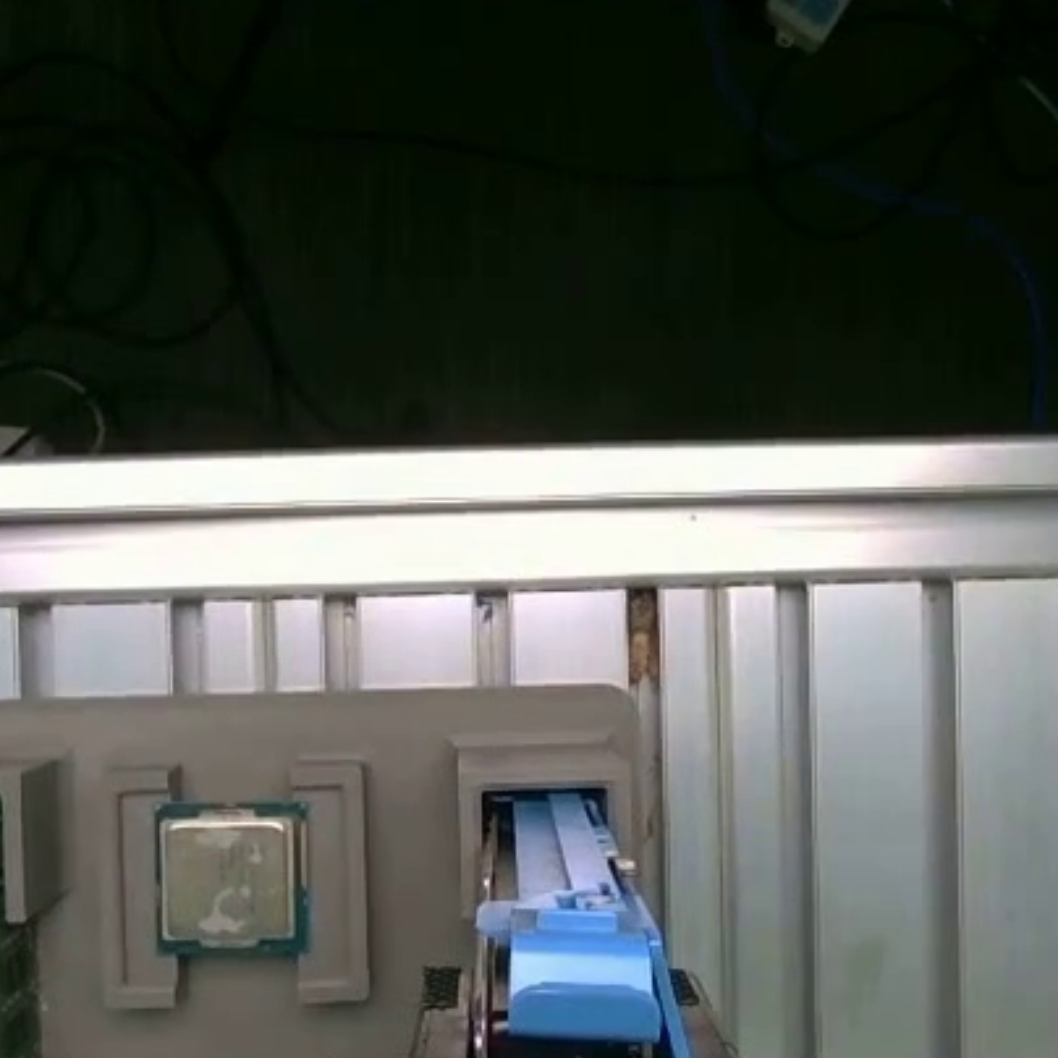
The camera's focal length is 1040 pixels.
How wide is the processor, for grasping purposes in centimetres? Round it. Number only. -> 4
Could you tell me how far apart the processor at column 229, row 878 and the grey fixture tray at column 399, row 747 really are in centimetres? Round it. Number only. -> 5
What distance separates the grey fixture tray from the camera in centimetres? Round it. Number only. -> 27
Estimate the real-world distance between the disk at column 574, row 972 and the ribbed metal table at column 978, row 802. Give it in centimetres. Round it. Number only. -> 20
